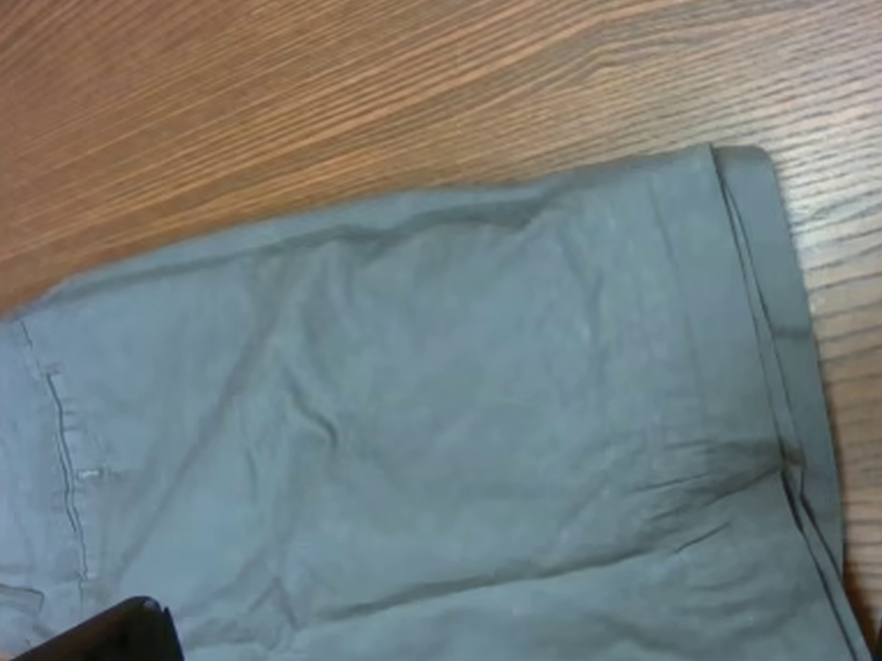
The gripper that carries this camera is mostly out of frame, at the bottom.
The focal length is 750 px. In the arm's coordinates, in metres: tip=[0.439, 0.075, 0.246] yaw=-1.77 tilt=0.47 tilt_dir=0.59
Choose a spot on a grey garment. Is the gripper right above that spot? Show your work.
Grey garment: pixel (416, 426)
Where the gripper would land: (720, 391)
Error right in the picture ≈ -0.144 m
Error up in the picture ≈ -0.025 m
Picture right, in the arm's axes = (cos(yaw), sin(yaw)) = (cos(-1.77), sin(-1.77)) = (-0.198, -0.980)
Picture up, in the arm's axes = (-sin(yaw), cos(yaw)) = (0.980, -0.198)
Move = error right · picture right + error up · picture up = -0.144 · (-0.198, -0.980) + (-0.025) · (0.980, -0.198) = (0.004, 0.146) m
Target = tip + move = (0.439, 0.075) + (0.004, 0.146) = (0.443, 0.221) m
Distance to move = √(0.004² + 0.146²) = 0.146 m
Lined up (within 0.02 m)? 0.146 ≥ 0.02, so no
